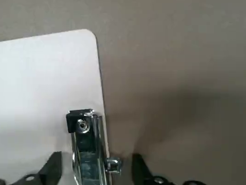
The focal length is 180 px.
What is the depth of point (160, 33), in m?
0.133
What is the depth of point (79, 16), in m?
0.138
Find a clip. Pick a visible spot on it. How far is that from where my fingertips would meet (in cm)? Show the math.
Where the fingertips would meet: pixel (97, 160), depth: about 15.6 cm
Clip: pixel (90, 159), depth: about 14.1 cm
Forward = object depth - fingertip depth = 14.1 - 15.6 = -1.5 cm
Right of the fingertips: about -0.5 cm
Down from the fingertips: about -0.5 cm
Distance = sqrt(forward^2 + right^2 + down^2) = sqrt((-1.5)^2 + (-0.5)^2 + (-0.5)^2) = 1.7 cm
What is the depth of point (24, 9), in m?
0.142
